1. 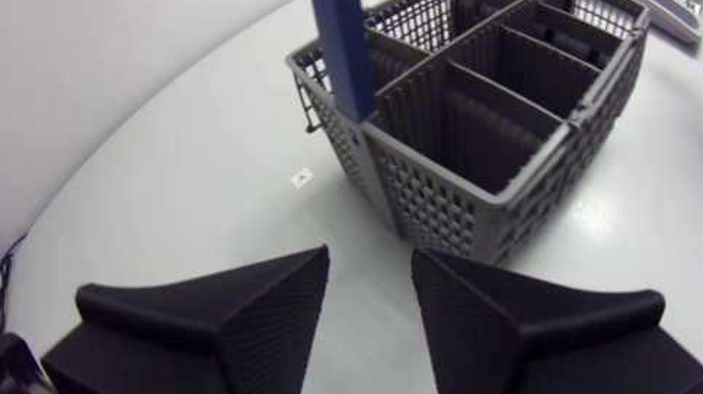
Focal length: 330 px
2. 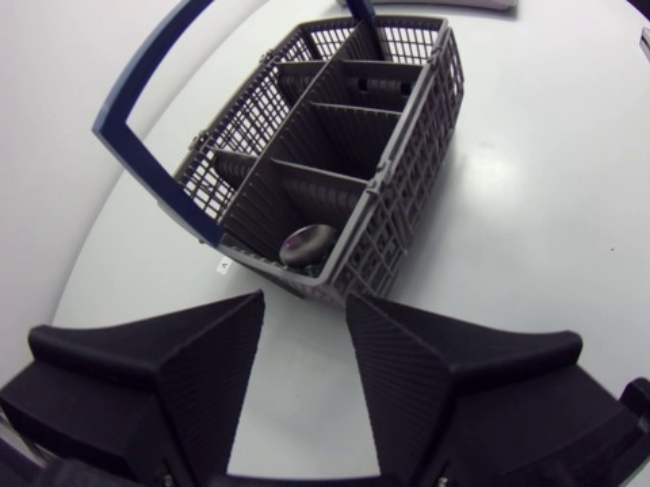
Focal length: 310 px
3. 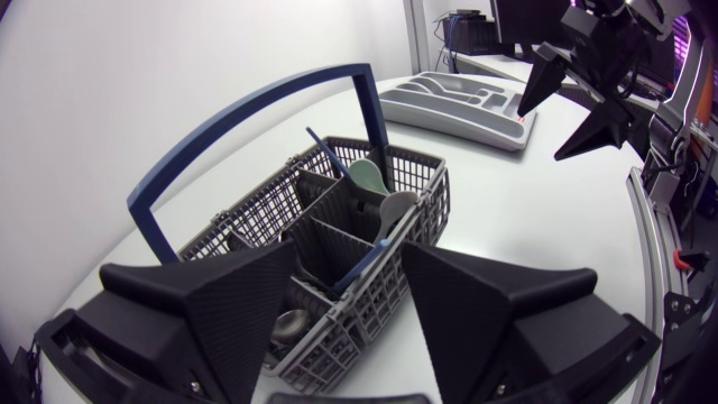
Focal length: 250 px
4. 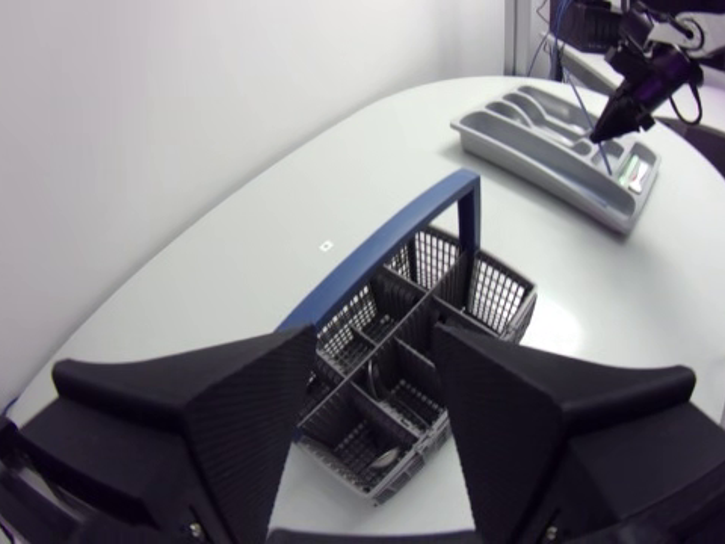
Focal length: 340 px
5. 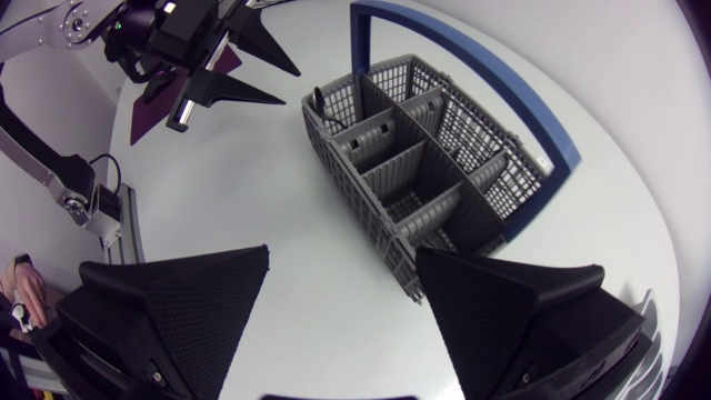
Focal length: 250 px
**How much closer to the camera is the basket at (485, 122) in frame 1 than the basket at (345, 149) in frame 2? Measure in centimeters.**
7.1 cm

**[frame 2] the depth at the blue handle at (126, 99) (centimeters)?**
Roughly 9.0 cm

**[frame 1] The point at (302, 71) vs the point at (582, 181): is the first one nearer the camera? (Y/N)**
Y

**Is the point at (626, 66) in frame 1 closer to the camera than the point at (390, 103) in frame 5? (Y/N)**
Y

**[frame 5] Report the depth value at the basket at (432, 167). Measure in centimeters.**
Roughly 22.5 cm

